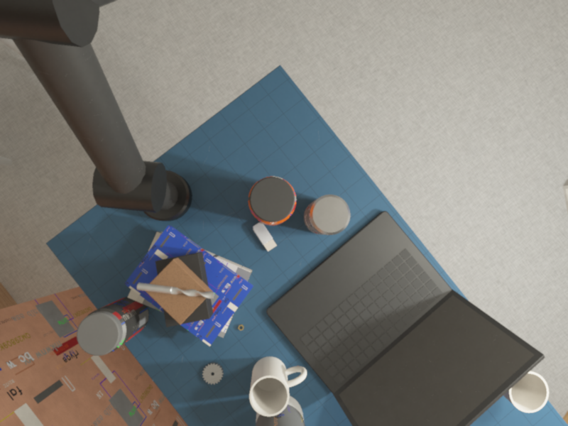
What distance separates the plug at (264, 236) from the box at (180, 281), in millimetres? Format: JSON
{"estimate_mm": 186}
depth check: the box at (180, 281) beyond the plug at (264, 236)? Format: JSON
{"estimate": false}
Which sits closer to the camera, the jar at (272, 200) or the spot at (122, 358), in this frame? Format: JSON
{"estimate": "jar at (272, 200)"}
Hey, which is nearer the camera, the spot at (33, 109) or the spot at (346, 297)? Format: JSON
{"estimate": "spot at (346, 297)"}
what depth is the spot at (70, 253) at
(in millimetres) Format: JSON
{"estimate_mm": 716}
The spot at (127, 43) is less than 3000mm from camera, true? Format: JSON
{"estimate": true}
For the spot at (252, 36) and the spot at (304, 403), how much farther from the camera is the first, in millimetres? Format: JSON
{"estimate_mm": 816}
